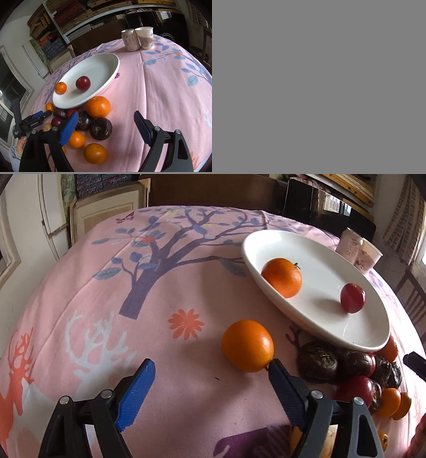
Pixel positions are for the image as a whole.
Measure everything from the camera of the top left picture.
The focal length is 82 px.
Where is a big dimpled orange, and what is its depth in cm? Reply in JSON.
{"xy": [98, 107], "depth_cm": 14.1}
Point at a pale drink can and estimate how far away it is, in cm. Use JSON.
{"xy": [130, 40], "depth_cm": 25.9}
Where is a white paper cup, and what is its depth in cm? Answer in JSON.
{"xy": [145, 37], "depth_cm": 22.2}
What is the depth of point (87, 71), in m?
0.314
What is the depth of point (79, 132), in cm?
13.2
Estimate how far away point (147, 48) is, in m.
0.258
